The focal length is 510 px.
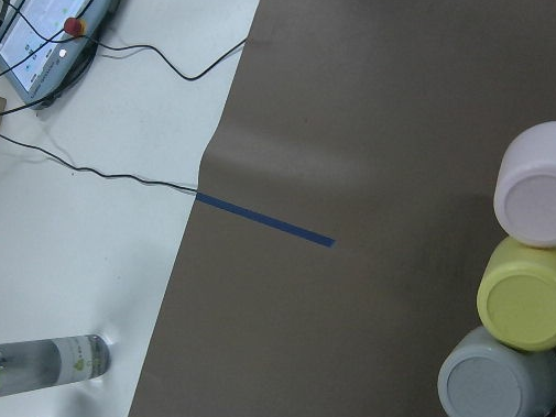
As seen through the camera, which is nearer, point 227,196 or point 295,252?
point 295,252

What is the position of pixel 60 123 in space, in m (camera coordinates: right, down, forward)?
(-0.396, -0.154, 0.944)

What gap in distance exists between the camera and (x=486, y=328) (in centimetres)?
33.8

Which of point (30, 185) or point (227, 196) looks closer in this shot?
point (227, 196)

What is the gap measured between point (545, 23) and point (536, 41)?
17 millimetres

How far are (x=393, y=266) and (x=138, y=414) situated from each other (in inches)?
14.79

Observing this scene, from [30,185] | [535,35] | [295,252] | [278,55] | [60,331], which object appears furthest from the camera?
[30,185]

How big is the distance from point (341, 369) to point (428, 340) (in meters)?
0.095

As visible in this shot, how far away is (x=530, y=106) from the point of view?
1.520 feet

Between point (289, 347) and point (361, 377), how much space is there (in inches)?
3.39

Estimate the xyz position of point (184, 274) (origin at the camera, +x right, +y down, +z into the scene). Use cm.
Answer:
(-11.5, 8.1, 62.8)

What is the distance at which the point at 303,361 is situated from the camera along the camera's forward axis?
538mm

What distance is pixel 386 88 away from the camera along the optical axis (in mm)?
533

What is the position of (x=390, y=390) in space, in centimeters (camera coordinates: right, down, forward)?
(10.9, 17.7, 49.0)

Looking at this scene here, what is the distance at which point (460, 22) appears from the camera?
1.656 ft

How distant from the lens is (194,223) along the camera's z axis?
631 mm

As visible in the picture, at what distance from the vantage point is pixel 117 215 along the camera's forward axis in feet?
2.771

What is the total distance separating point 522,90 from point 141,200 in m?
0.574

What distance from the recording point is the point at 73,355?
761mm

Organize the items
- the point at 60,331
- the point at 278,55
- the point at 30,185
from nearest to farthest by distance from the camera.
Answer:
the point at 278,55, the point at 60,331, the point at 30,185

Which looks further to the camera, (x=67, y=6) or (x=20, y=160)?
(x=20, y=160)

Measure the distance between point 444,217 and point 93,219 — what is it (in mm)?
608

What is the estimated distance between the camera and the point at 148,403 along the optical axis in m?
0.631
